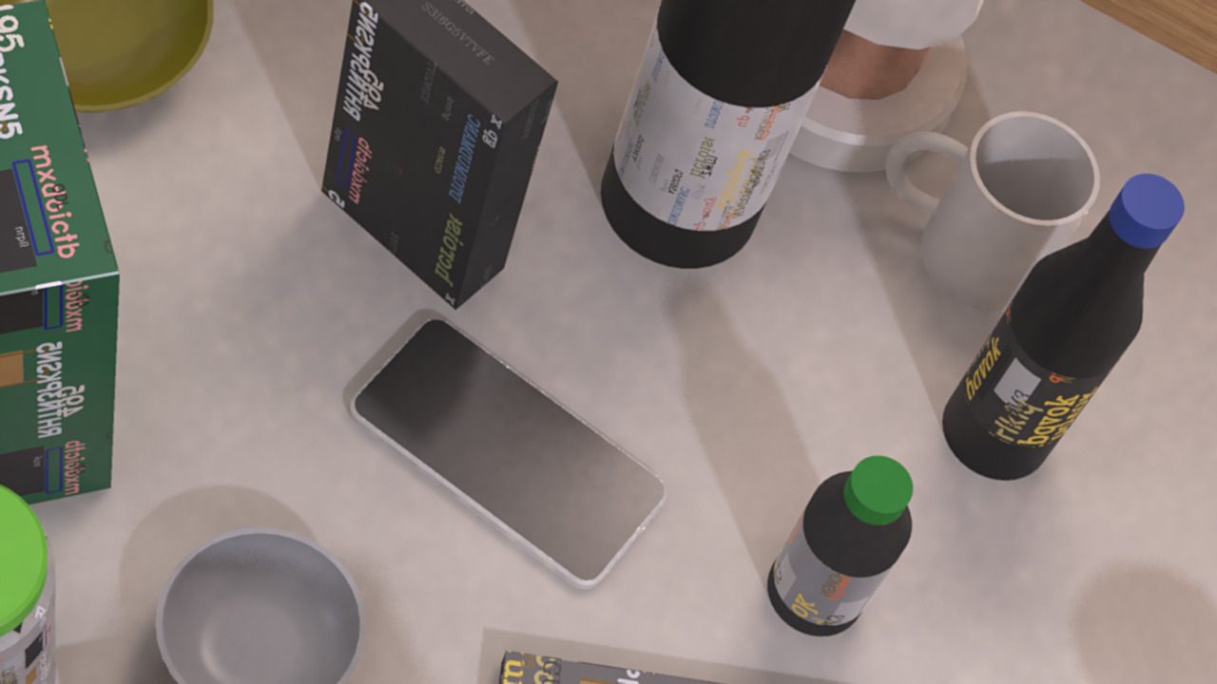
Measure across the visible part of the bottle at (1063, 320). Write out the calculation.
True size ≈ 5.8 cm
Edge pixels: (1018, 291), (1119, 358)
Apparent size = sqrt((1119 - 1018)^2 + (358 - 291)^2) = 121 px
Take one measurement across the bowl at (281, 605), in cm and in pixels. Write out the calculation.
True size ≈ 9.6 cm
Edge pixels: (158, 605), (363, 605)
Apparent size = 363 - 158 = 205 px
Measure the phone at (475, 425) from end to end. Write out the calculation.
True size ≈ 15.6 cm
Edge pixels: (387, 360), (631, 542)
Apparent size = sqrt((631 - 387)^2 + (542 - 360)^2) = 304 px
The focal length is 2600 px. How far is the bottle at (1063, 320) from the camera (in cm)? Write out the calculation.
Distance = focal length * true size / apparent size = 2600 * 5.8 / 121 = 124.6 cm
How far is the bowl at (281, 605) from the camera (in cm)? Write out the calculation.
Distance = focal length * true size / apparent size = 2600 * 9.6 / 205 = 121.8 cm
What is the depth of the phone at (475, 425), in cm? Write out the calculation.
Distance = focal length * true size / apparent size = 2600 * 15.6 / 304 = 133.4 cm
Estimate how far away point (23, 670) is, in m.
1.131
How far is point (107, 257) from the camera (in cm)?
109.6
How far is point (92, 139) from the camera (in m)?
1.369
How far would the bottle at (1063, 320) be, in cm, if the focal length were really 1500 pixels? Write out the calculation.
Distance = focal length * true size / apparent size = 1500 * 5.8 / 121 = 71.9 cm
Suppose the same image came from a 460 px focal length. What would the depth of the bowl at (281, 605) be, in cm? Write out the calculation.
Distance = focal length * true size / apparent size = 460 * 9.6 / 205 = 21.5 cm
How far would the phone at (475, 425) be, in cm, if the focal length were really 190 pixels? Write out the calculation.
Distance = focal length * true size / apparent size = 190 * 15.6 / 304 = 9.8 cm
